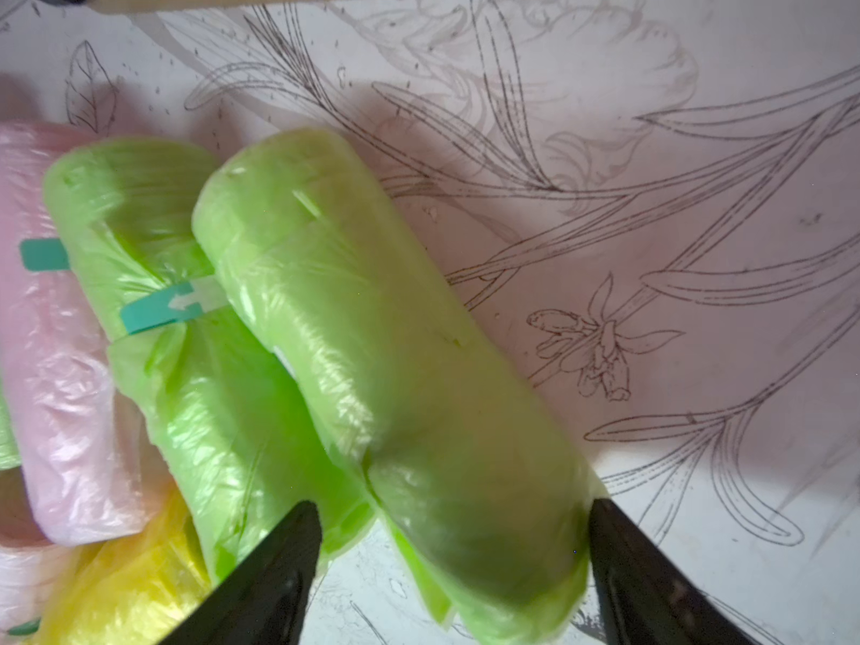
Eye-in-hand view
When pixel columns are numbered from the right, which object has the smaller column index, the green roll at (456, 446) or the pink roll at (93, 466)?
A. the pink roll B. the green roll
Answer: B
Drawing a vertical line through the green roll at (456, 446), how many of the yellow roll at (136, 583) and the green roll at (456, 446) lie strictly to its left in the picture: none or one?
A. one B. none
Answer: A
First claim: the pink roll at (93, 466) is not nearer the camera than the green roll at (456, 446). Second claim: the green roll at (456, 446) is not nearer the camera than the pink roll at (93, 466). Which is accurate, the first claim or the second claim?
A. the second claim B. the first claim
Answer: B
Placing a thin print of this photo face up on a lightbox and looking down, which side would the yellow roll at (136, 583) appear on: right or left?
A. left B. right
Answer: A
Dragging both straight at the camera, does the green roll at (456, 446) reach it before the pink roll at (93, 466)?
A. no B. yes
Answer: B
